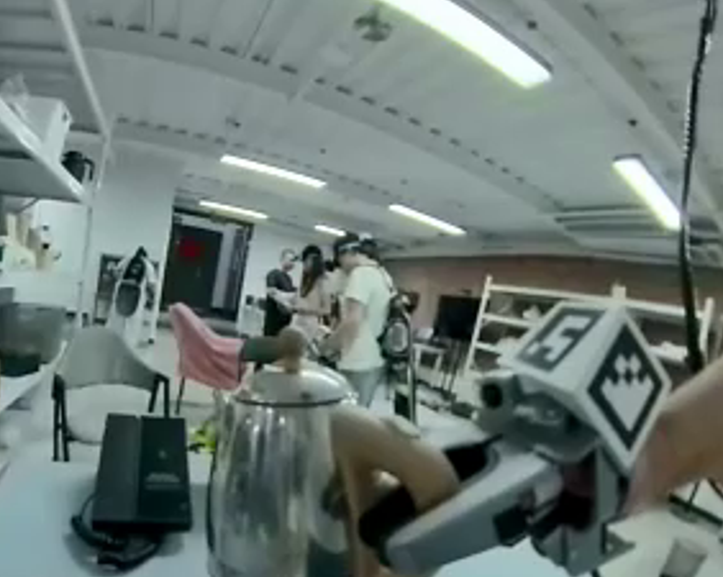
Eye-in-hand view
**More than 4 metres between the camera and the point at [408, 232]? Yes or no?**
Yes

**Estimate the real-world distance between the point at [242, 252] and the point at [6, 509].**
Roughly 4.9 metres

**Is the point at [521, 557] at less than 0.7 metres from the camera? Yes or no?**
Yes

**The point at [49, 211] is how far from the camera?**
Roughly 4.4 metres

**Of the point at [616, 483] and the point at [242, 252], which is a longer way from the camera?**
The point at [242, 252]

